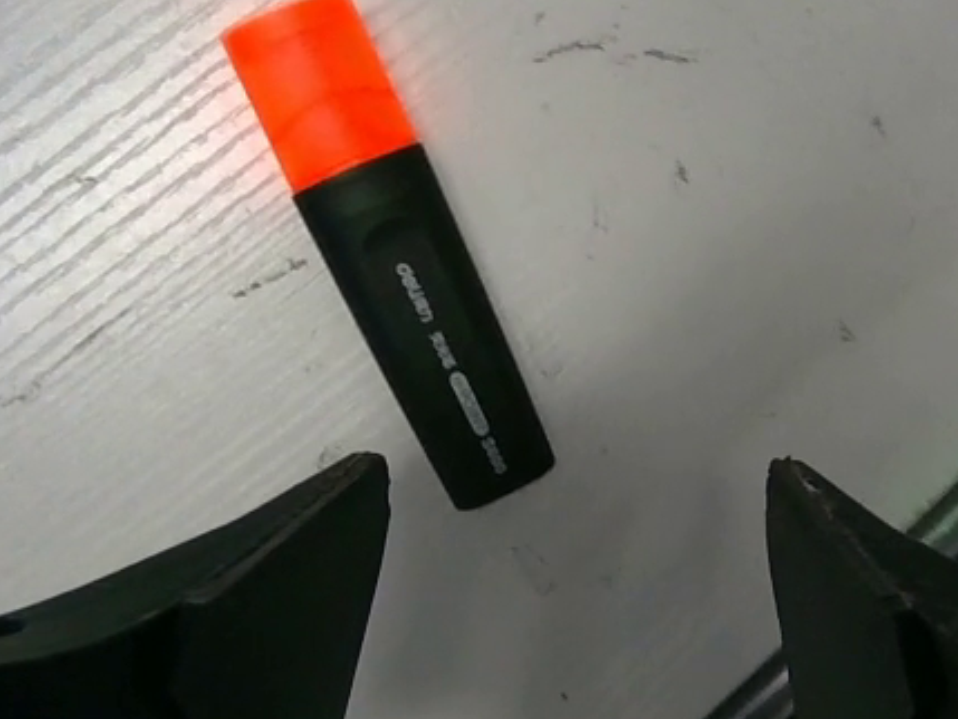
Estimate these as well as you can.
[INFO] the orange-capped marker near (x=340, y=132) width across: 0.025m
[INFO] the orange-capped marker near (x=340, y=132) longest dimension: 0.104m
